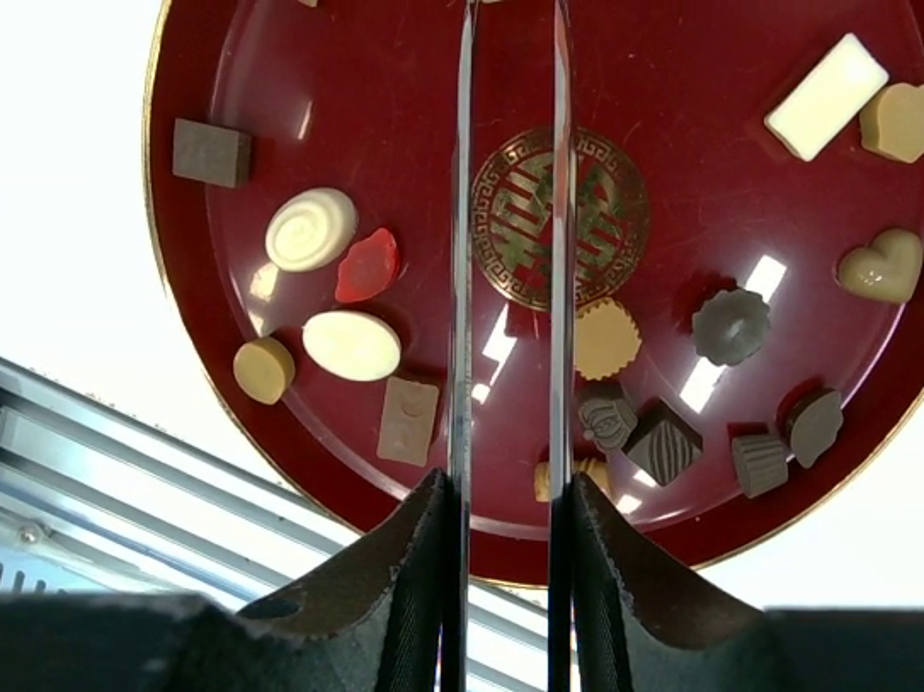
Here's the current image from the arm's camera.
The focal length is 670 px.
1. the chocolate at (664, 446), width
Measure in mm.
Something like 25 mm.
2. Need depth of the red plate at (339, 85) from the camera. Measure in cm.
24.5 cm.
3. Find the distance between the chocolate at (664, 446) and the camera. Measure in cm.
It's roughly 26.8 cm from the lens.
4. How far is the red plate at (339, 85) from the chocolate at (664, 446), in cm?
I'd say 18.5 cm.
